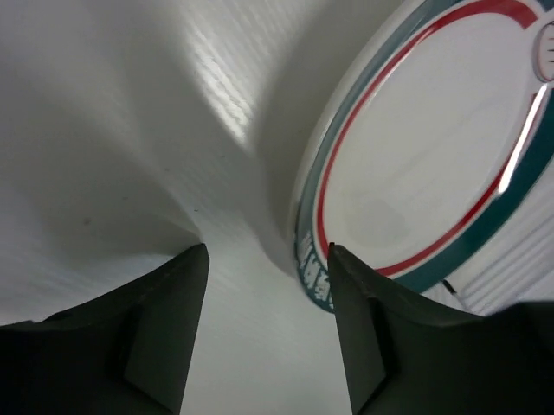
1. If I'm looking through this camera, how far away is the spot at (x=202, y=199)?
The spot at (x=202, y=199) has a depth from the camera of 132 millimeters.
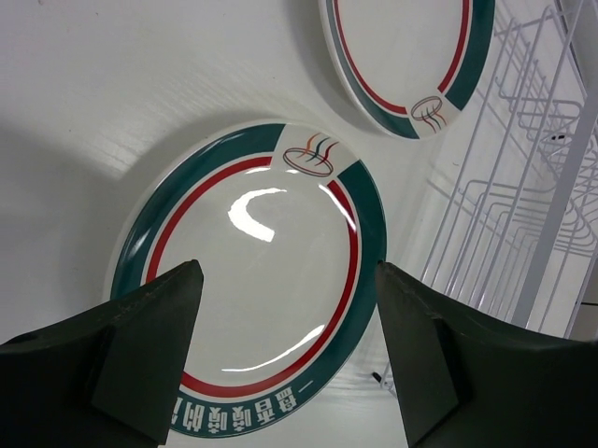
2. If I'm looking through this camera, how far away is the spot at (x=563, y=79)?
The spot at (x=563, y=79) has a depth from the camera of 496 millimeters.
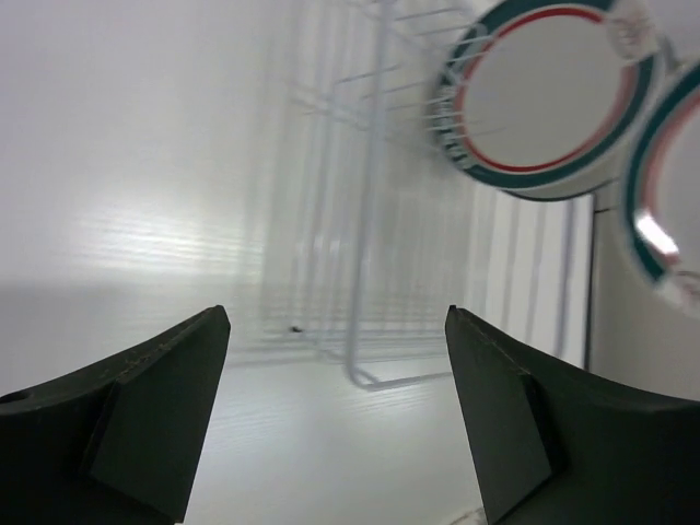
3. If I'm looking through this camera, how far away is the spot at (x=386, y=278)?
The spot at (x=386, y=278) has a depth from the camera of 433 millimeters.
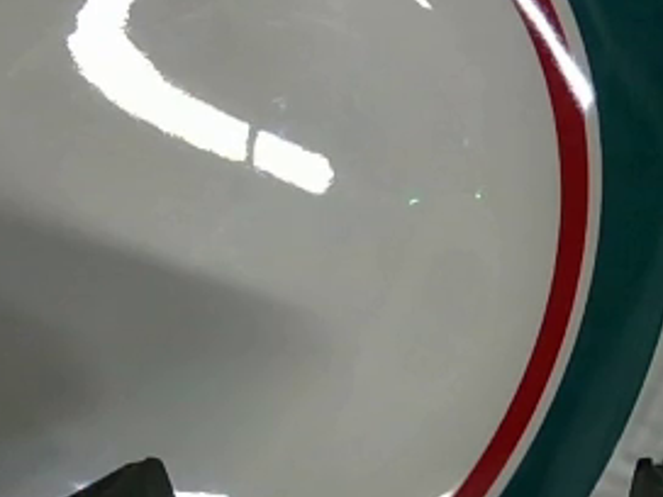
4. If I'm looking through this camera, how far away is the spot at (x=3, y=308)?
The spot at (x=3, y=308) has a depth from the camera of 152 millimeters.
